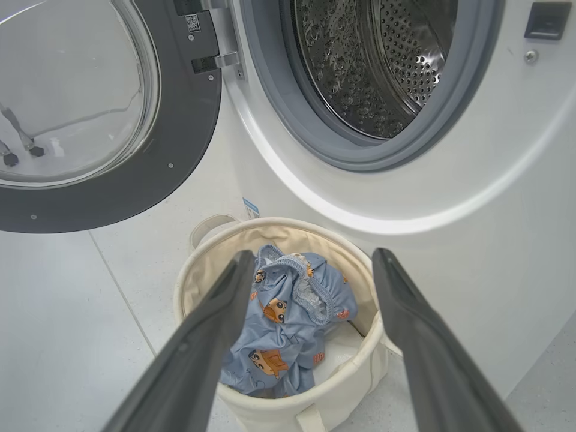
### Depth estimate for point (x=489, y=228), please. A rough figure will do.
around 0.25 m

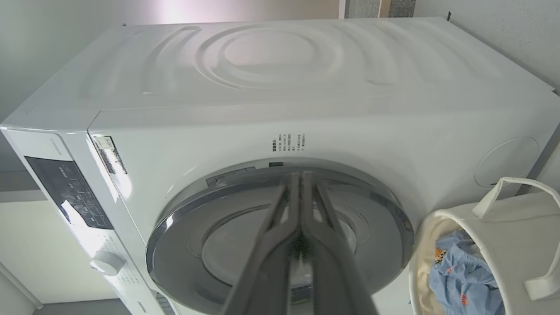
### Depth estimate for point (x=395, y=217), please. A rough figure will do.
around 0.51 m

